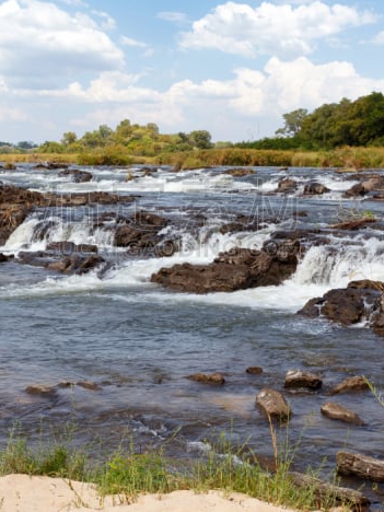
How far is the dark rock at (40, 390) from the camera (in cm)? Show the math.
Opposite edges: (25, 389), (56, 392)
Actual size ≈ 34.4 cm
Apparent size = √((56 - 25)² + (392 - 389)²) = 31 px
Focal length ≈ 650 px
Depth = focal length × actual size / apparent size = 650 × 34.4 / 31 = 721.3 cm
